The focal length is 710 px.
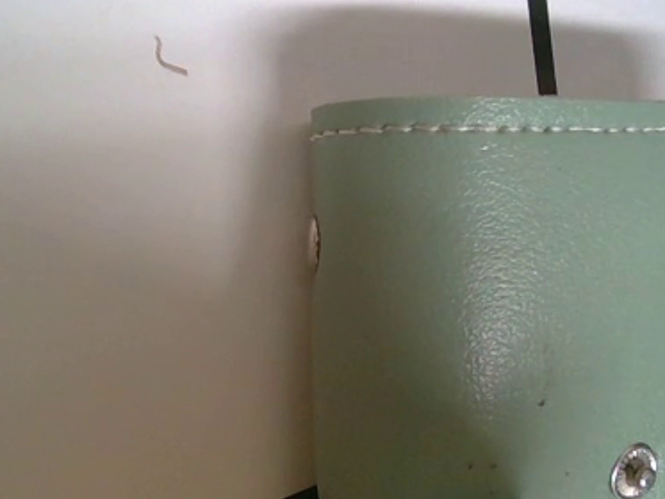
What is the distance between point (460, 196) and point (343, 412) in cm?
2.8

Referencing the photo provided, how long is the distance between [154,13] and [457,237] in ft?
0.14

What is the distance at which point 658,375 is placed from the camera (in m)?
0.09

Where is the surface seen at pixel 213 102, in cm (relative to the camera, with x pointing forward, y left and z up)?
(8.4, 1.4, 1.7)

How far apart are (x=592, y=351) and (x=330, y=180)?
1.55 inches

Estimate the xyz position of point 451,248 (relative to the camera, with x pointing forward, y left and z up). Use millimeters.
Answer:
(75, -13, 0)

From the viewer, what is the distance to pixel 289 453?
9.0cm

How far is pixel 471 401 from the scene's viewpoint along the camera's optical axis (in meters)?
0.08

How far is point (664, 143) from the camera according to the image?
86 millimetres

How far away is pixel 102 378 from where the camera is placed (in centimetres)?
8.0

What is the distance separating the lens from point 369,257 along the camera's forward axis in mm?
76

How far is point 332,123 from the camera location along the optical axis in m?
0.08

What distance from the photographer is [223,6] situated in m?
0.08

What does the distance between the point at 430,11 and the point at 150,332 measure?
0.183 ft

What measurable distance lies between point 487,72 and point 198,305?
2.08 inches

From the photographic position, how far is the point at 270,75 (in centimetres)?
8.7

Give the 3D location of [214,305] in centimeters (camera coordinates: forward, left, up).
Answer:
(8.5, 1.4, -0.7)

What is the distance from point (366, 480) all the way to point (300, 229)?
1.25 inches
